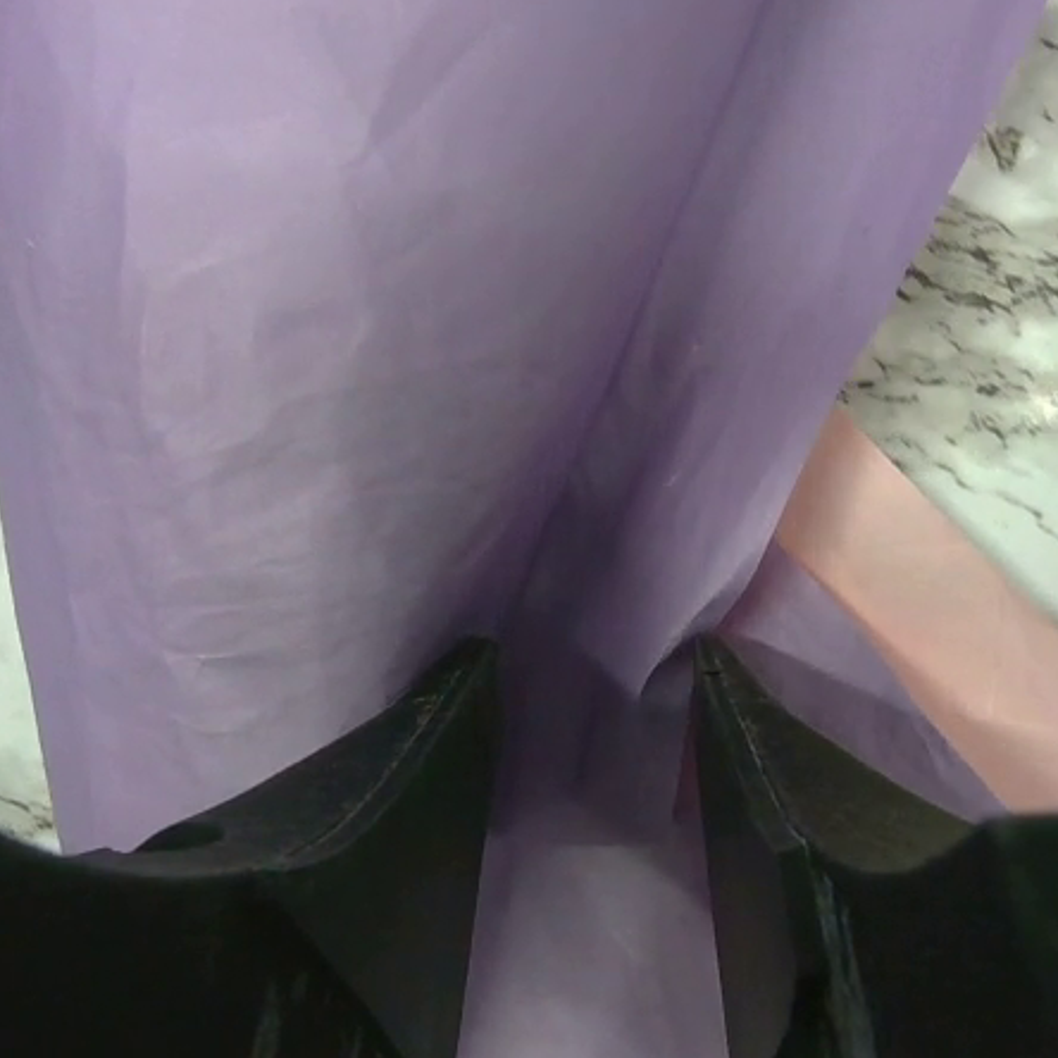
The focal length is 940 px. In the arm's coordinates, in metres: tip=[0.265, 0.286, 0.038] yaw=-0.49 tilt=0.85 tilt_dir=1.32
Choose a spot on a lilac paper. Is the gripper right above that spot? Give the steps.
Lilac paper: at (425, 301)
Where the gripper would land: (613, 650)
Gap right in the image ≈ -0.013 m
Gap up in the image ≈ 0.053 m
Image right, in the arm's axes = (cos(yaw), sin(yaw)) = (cos(-0.49), sin(-0.49)) = (0.882, -0.471)
Image up, in the arm's axes = (-sin(yaw), cos(yaw)) = (0.471, 0.882)
Move = gap right · image right + gap up · image up = -0.013 · (0.882, -0.471) + 0.053 · (0.471, 0.882) = (0.013, 0.053) m
New position = tip + move = (0.265, 0.286) + (0.013, 0.053) = (0.278, 0.339) m
Distance to move = √(0.013² + 0.053²) = 0.055 m
Lined up (within 0.02 m)? 0.055 ≥ 0.02, so no
